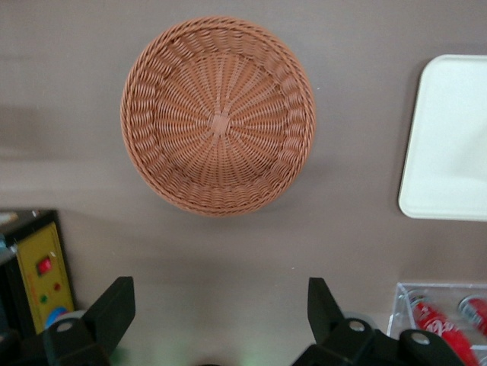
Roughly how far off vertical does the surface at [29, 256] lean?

Roughly 1 degree.

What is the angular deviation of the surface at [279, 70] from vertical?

Roughly 38 degrees.

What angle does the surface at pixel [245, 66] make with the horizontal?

Roughly 5 degrees.

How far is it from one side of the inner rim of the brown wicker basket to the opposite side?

Roughly 27.4cm.

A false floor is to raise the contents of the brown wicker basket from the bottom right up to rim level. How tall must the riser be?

Roughly 4.8cm.

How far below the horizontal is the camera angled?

Roughly 75 degrees.

